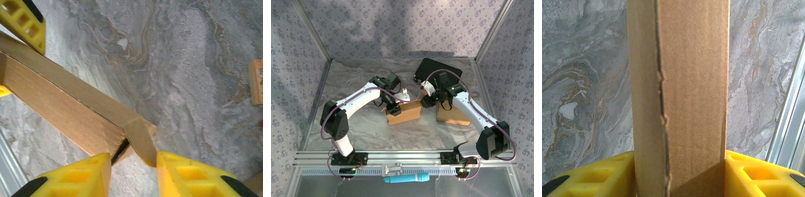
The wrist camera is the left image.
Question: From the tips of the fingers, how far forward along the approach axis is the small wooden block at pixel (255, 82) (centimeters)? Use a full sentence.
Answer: Measured along the approach axis, the fingertips are short of the small wooden block at pixel (255, 82) by 12.8 centimeters.

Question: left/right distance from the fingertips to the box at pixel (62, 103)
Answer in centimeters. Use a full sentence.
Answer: I need to move sideways to line up with the box at pixel (62, 103), and the move is 4.7 centimeters left.

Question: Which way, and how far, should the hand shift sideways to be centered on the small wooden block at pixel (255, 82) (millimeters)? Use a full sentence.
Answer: Compared with the fingertips, the small wooden block at pixel (255, 82) sits off to the side by 162 millimeters right.

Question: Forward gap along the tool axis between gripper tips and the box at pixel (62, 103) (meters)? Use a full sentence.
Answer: Looking down the gripper's axis, the fingertips are behind the box at pixel (62, 103) by 0.025 meters.

